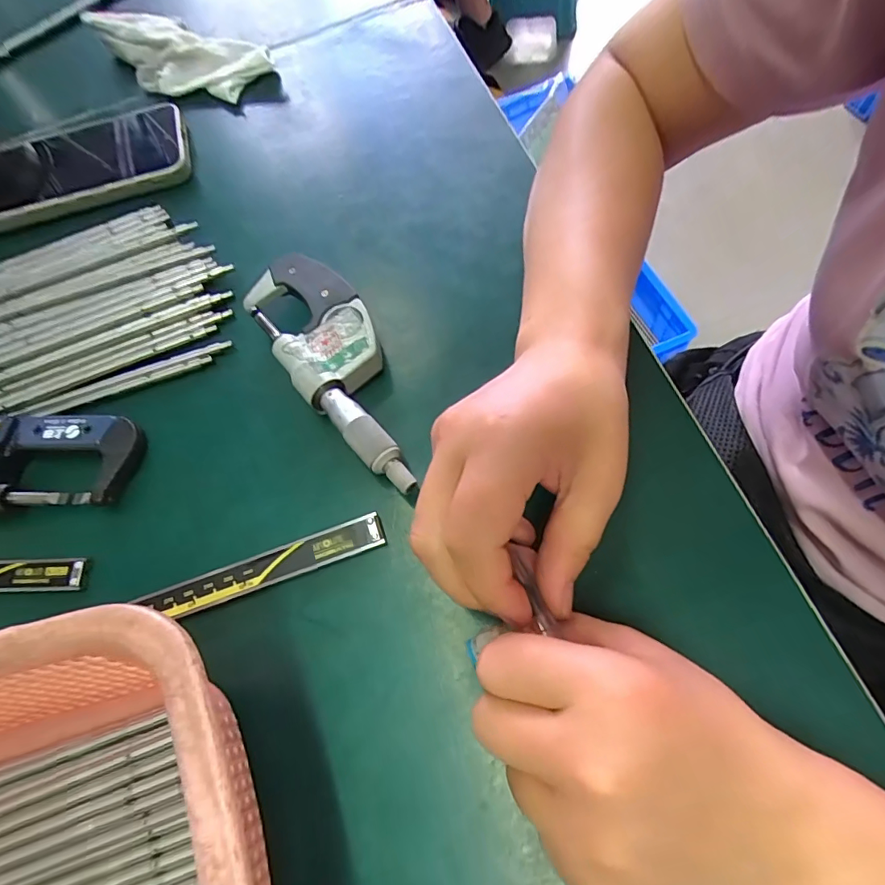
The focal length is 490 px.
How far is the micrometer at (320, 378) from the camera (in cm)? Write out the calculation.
Opposite edges: (273, 263), (418, 495)
Actual size: about 14.7 cm
Apparent size = sqrt((418 - 273)^2 + (495 - 263)^2) = 274 px
Distance from the camera = focal length * actual size / apparent size = 490 * 14.7 / 274 = 26.3 cm
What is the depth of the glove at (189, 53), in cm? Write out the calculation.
Opposite edges: (85, 24), (273, 61)
Actual size: about 15.0 cm
Apparent size = sqrt((273 - 85)^2 + (61 - 24)^2) = 192 px
Distance from the camera = focal length * actual size / apparent size = 490 * 15.0 / 192 = 38.3 cm
